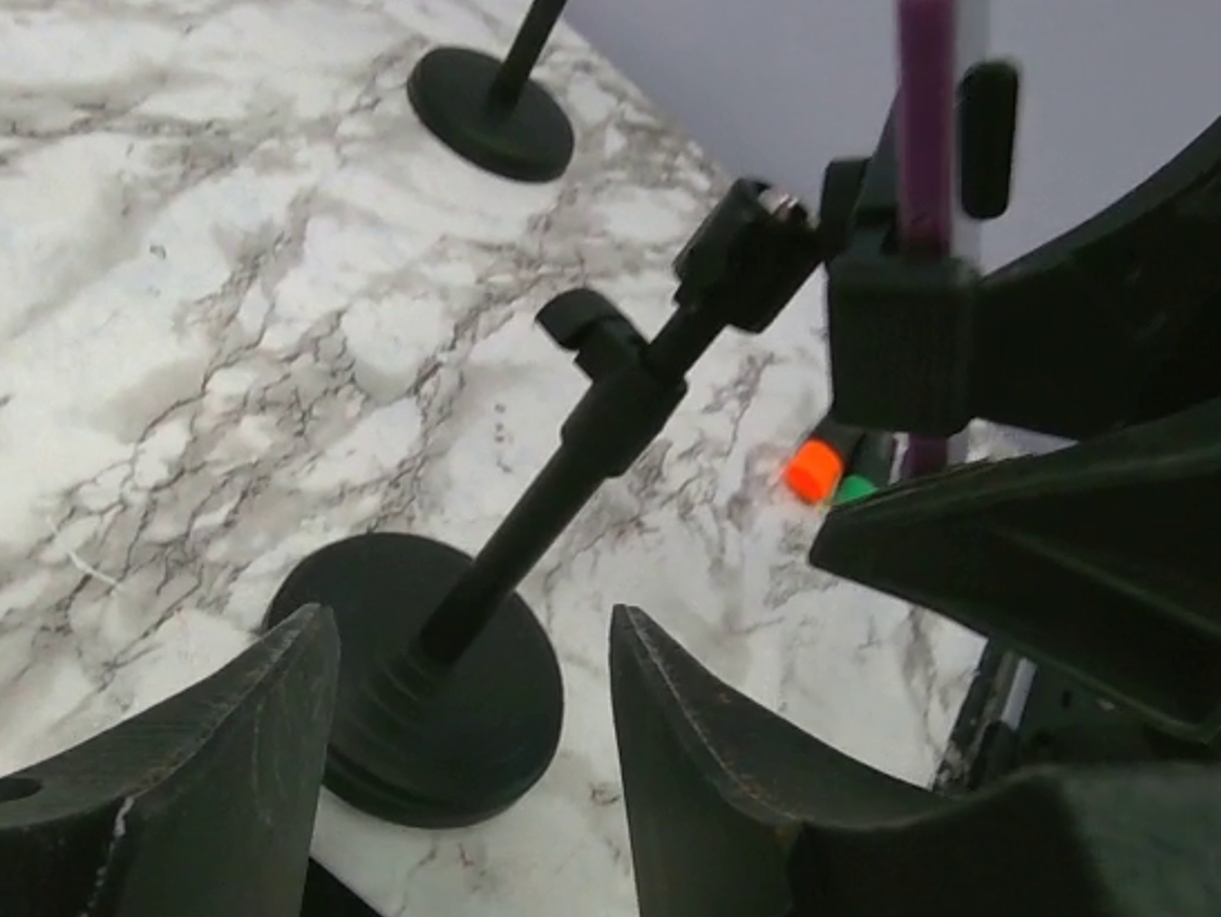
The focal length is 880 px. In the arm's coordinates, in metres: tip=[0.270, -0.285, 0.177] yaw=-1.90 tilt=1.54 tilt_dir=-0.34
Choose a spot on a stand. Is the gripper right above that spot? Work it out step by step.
Stand: pixel (448, 694)
Spot straight below the gripper: (263, 879)
Offset right in the picture ≈ 0.047 m
Offset up in the picture ≈ 0.061 m
Picture right, in the arm's axes = (cos(yaw), sin(yaw)) = (cos(-1.90), sin(-1.90)) = (-0.323, -0.946)
Picture up, in the arm's axes = (-sin(yaw), cos(yaw)) = (0.946, -0.323)
Move = offset right × picture right + offset up × picture up = 0.047 × (-0.323, -0.946) + 0.061 × (0.946, -0.323) = (0.043, -0.064) m
Target = tip + move = (0.270, -0.285) + (0.043, -0.064) = (0.313, -0.349) m
Distance to move = √(0.043² + (-0.064)²) = 0.077 m
Lined up (within 0.02 m)? 0.077 ≥ 0.02, so no
